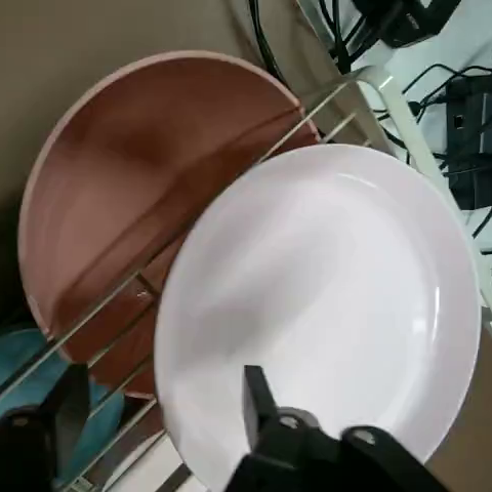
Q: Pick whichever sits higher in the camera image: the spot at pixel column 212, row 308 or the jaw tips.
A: the spot at pixel column 212, row 308
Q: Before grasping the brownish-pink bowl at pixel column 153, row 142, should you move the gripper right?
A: no
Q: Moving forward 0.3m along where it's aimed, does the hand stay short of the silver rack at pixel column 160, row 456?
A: no
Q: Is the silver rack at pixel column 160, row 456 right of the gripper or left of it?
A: left
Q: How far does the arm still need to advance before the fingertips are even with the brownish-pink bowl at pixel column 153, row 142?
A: 154mm
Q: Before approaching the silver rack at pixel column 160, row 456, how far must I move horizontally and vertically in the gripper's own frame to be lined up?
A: left: 21mm and down: 163mm
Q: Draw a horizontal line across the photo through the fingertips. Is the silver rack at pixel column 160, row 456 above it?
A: no
